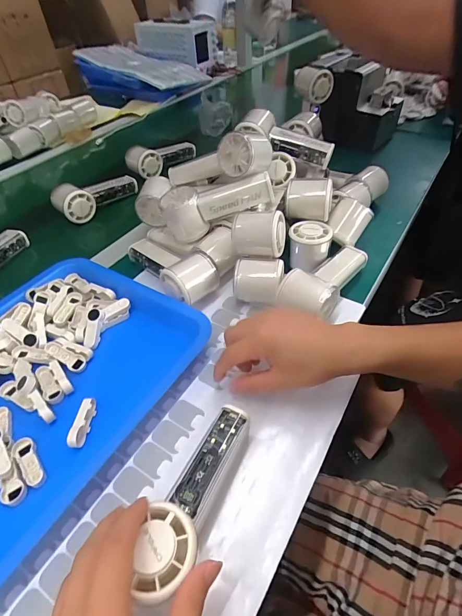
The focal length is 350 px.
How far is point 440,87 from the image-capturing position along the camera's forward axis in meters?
0.857

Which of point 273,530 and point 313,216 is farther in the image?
point 313,216

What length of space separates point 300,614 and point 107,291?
1.588 feet

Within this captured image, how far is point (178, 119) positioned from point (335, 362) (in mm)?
1051

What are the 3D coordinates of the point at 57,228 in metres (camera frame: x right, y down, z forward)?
(-0.305, -0.141, 0.612)

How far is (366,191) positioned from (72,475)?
57.5 centimetres

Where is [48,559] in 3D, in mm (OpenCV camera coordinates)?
(-145, 200, 277)

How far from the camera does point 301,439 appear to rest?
0.339m

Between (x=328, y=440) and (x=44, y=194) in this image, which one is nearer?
(x=328, y=440)

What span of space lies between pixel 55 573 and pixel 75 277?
33.6 centimetres

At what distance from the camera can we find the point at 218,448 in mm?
294

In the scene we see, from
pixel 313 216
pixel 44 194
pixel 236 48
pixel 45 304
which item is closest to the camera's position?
pixel 45 304

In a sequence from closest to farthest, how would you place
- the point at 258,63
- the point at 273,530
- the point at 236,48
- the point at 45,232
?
the point at 273,530 < the point at 45,232 < the point at 236,48 < the point at 258,63

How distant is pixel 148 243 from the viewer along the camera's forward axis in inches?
20.45

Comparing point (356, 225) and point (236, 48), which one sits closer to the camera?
point (356, 225)

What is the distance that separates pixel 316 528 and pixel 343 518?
0.117 ft

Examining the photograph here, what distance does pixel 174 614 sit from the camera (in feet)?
0.654

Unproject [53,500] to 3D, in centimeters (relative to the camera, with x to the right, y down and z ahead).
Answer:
(-15.2, 16.6, 30.0)

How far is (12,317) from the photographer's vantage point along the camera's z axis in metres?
0.422

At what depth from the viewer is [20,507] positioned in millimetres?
297

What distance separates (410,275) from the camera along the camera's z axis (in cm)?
102.3

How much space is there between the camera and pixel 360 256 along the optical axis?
47.9 centimetres
